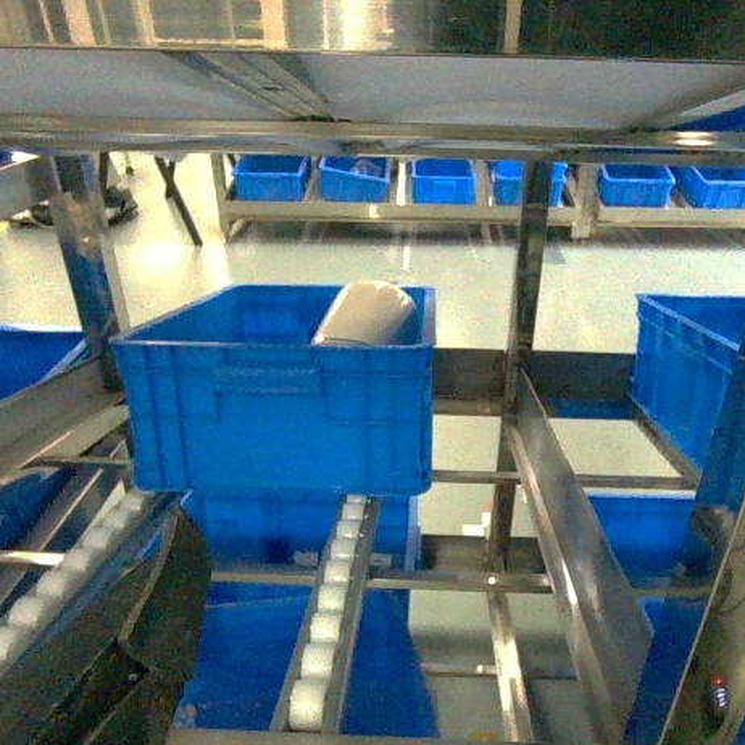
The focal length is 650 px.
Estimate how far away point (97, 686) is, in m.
0.07
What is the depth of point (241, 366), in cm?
62.0
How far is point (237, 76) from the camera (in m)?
0.24
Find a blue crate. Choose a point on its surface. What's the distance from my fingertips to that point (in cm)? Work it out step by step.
Where the fingertips would meet: pixel (482, 549), depth ≈ 10.0 cm
Blue crate: pixel (242, 407), depth ≈ 64.1 cm
Ahead = object depth − fingertip depth = 64.1 − 10.0 = 54.1 cm
Right of the fingertips ≈ -18.9 cm
Down from the fingertips ≈ -1.8 cm
Distance = √(ahead² + right² + down²) = √(54.1² + (-18.9)² + (-1.8)²) = 57.3 cm
